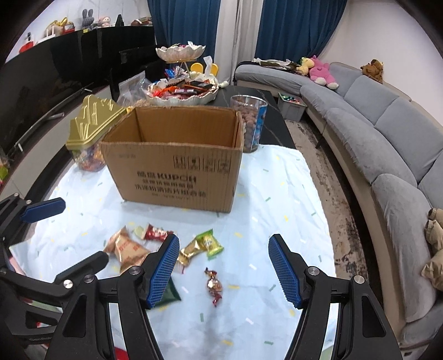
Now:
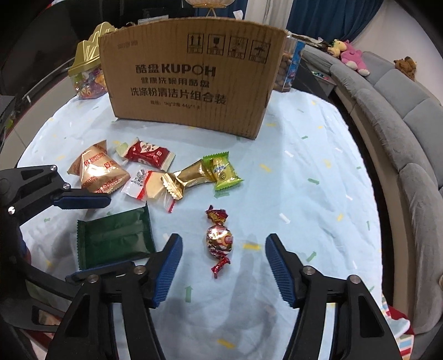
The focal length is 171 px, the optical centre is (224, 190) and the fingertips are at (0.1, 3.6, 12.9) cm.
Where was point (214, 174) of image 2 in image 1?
[205, 246]
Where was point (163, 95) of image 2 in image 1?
[161, 191]
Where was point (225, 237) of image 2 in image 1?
[217, 284]
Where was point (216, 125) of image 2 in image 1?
[201, 207]
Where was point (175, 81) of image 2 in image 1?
[169, 184]
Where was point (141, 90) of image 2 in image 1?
[144, 187]
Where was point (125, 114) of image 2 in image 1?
[131, 198]
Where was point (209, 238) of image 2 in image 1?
[208, 286]
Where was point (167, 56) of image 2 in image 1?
[160, 168]
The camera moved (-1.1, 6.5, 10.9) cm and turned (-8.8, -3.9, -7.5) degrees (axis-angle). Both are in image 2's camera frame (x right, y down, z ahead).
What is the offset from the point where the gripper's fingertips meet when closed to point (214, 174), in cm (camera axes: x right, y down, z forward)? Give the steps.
Match in image 1: (205, 246)
Lens distortion: too large to triangulate
Depth by eye ≈ 18.0 cm
Right of the camera = (x − centre x) × depth ÷ focal length = (214 − 224) × 18.0 ÷ 171 = -1.1 cm
Down from the camera = (y − centre y) × depth ÷ focal length = (174 − 190) × 18.0 ÷ 171 = -1.7 cm
From the fingertips = (right, down, depth) − fingertips = (-1.1, -1.7, 18.0) − (0.1, 3.6, 12.9) = (-1.2, -5.3, 5.1) cm
Between the fingers? no
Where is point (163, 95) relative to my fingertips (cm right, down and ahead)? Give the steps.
Match in image 1: (161, 191)
Lens distortion: too large to triangulate
Depth by eye ≈ 18.5 cm
Right of the camera ≈ -7.7 cm
Down from the camera ≈ -12.1 cm
From the fingertips = (right, down, depth) − fingertips = (-7.7, -12.1, 18.5) − (0.1, 3.6, 12.9) = (-7.8, -15.7, 5.6) cm
Between the fingers? no
